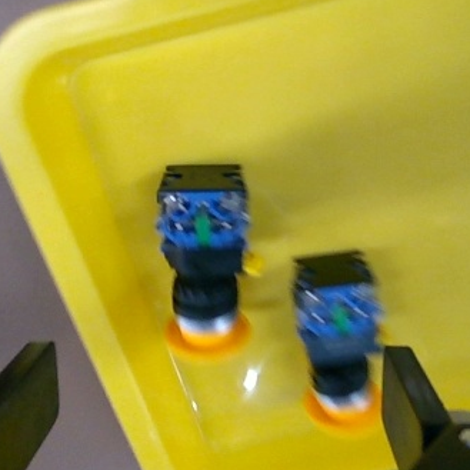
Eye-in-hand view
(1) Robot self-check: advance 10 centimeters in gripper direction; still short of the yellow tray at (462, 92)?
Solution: No
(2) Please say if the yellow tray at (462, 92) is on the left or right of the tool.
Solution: Right
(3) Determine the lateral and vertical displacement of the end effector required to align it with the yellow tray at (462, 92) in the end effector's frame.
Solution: 9.5 centimeters to the right; 7.9 centimeters up
